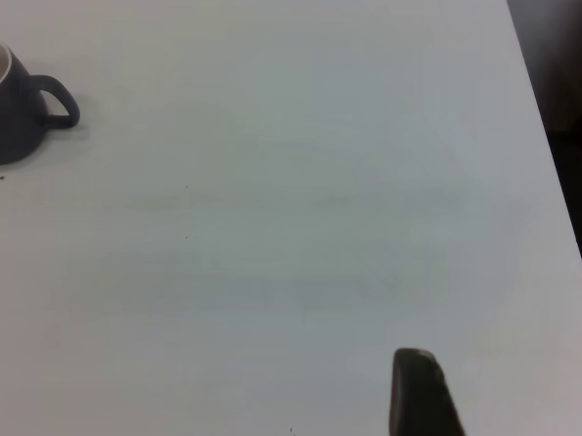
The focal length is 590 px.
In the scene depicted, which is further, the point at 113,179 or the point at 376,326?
the point at 113,179

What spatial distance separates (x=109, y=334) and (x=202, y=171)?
0.558ft

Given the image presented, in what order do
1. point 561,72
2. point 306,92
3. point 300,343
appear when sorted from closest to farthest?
point 300,343, point 306,92, point 561,72

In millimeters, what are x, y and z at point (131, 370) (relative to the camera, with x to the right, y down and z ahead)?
(-124, 119, 462)

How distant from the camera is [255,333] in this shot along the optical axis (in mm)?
478

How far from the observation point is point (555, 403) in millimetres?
454

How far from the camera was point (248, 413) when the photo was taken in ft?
1.47

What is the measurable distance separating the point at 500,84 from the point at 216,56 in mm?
290

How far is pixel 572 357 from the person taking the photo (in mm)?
472

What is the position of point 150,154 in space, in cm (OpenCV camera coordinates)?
(-13.3, -5.9, 56.1)

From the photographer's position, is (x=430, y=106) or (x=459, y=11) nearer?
(x=430, y=106)

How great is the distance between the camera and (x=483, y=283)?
50.2cm

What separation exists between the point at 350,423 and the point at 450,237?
184 millimetres

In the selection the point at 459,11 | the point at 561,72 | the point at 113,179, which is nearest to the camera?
the point at 113,179

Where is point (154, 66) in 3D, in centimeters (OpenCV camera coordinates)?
(-14.0, -15.5, 61.4)

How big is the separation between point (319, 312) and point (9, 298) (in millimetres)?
255

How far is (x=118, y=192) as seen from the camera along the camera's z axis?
1.774ft

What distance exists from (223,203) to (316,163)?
3.78 inches

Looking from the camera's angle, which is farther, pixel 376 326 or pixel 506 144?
pixel 506 144

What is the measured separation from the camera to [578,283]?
50.3 centimetres

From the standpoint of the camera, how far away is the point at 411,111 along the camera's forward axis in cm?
59.1

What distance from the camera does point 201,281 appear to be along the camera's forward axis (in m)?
0.50

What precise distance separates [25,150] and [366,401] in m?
0.37
